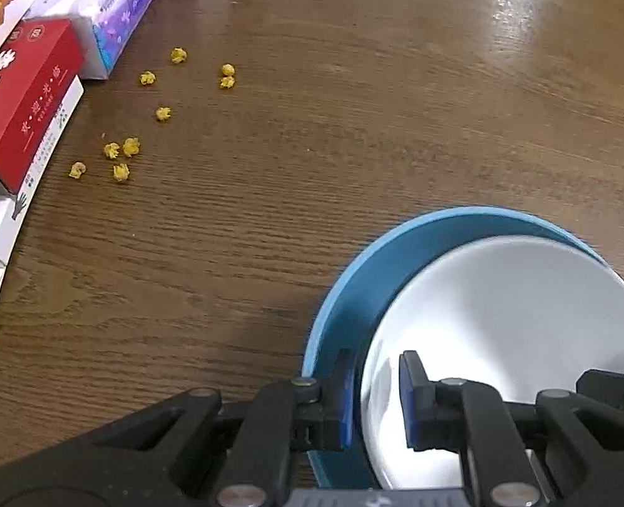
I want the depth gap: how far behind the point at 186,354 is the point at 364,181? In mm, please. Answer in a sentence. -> Relative to the point at 186,354, the point at 364,181 is further back by 46 mm.
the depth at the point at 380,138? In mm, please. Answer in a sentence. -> Seen from the camera, the point at 380,138 lies at a depth of 282 mm.
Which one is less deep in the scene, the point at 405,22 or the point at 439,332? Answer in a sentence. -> In this photo, of the point at 405,22 and the point at 439,332, the one closer to the camera is the point at 439,332.
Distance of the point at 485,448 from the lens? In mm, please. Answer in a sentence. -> Relative to the camera, the point at 485,448 sits at a depth of 70 mm.
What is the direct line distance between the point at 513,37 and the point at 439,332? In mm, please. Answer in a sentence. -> Taking depth into account, the point at 513,37 and the point at 439,332 are 302 mm apart.
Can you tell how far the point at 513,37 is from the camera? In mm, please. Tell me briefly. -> The point at 513,37 is at a depth of 341 mm.
